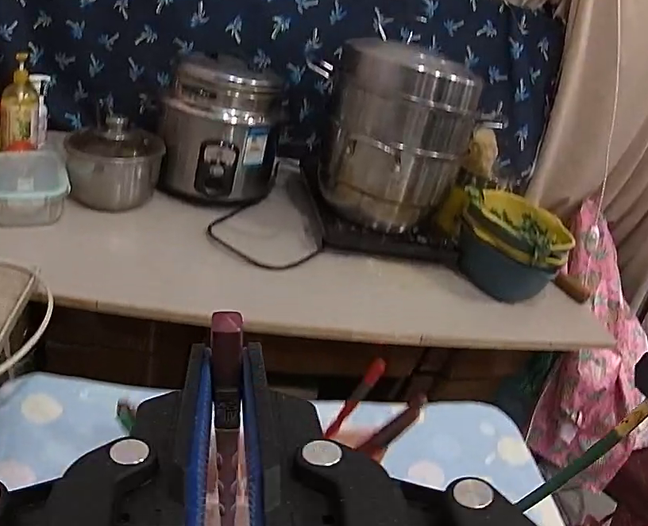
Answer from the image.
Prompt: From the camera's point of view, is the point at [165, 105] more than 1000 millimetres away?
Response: No

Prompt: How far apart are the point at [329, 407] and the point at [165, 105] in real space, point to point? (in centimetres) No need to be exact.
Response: 61 centimetres

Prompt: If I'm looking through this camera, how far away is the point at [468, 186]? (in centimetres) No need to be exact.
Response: 95 centimetres

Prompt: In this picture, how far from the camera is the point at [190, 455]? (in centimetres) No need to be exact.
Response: 8 centimetres

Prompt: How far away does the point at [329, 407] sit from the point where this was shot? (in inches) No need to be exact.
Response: 24 inches

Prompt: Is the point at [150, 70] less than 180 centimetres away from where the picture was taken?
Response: Yes

